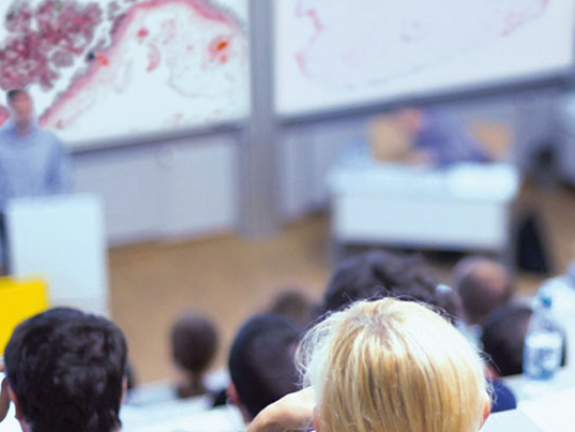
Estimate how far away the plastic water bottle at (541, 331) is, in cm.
336.5
